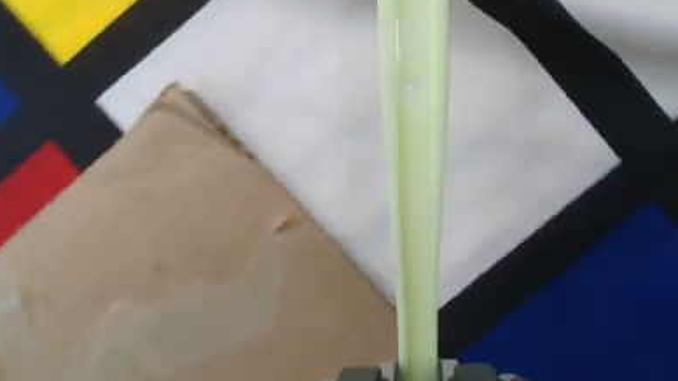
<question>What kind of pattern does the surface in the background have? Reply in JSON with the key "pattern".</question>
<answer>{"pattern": "colour blocks separated by thick black bands"}</answer>
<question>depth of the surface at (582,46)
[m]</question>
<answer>0.309 m</answer>
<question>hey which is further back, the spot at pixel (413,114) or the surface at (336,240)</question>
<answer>the surface at (336,240)</answer>
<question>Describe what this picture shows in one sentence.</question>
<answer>A long, pale green object extends up from the gripper at the bottom edge, over a piece of brown cardboard or paper and a cloth-like surface with bold blocks of colour.</answer>
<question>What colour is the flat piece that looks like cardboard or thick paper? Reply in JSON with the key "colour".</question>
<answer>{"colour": "brown"}</answer>
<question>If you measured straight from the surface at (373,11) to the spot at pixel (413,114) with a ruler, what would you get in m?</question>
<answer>0.189 m</answer>
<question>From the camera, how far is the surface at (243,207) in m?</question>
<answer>0.335 m</answer>
